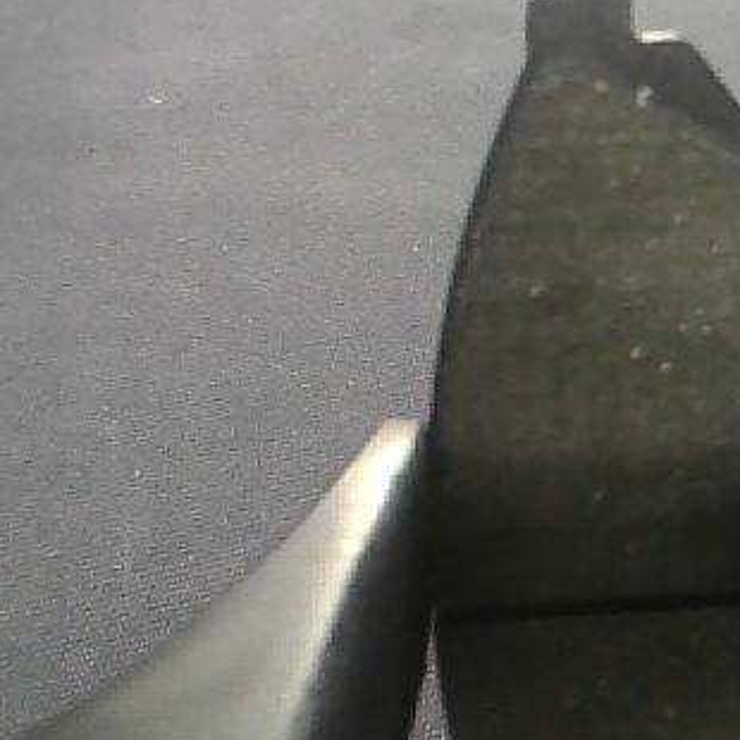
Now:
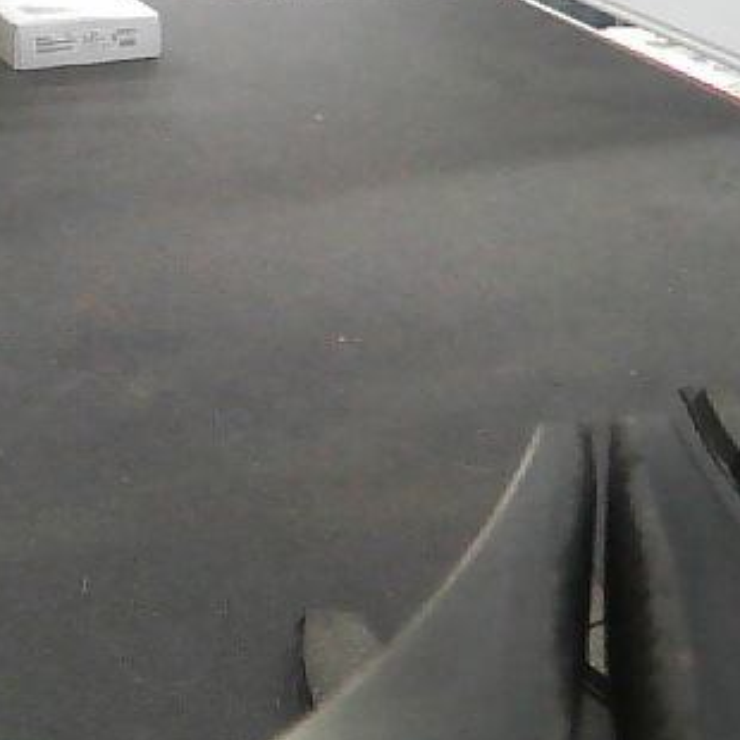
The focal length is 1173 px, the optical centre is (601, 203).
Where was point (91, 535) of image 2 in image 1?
[422, 200]
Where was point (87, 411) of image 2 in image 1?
[419, 81]
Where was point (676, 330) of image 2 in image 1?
out of view
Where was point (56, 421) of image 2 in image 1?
[390, 87]
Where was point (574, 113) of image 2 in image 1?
out of view
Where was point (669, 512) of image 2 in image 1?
on the gripper
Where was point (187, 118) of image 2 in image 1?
out of view
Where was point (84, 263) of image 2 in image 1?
out of view
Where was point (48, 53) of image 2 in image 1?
out of view
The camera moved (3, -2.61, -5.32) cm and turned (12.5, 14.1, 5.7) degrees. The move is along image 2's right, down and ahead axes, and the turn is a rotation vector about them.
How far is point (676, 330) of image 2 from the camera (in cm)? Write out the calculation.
Match in image 1: out of view, so can't triangulate
Depth ≈ 78.2 cm
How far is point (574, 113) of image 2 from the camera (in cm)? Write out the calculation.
Match in image 1: out of view, so can't triangulate
Depth ≈ 119.6 cm
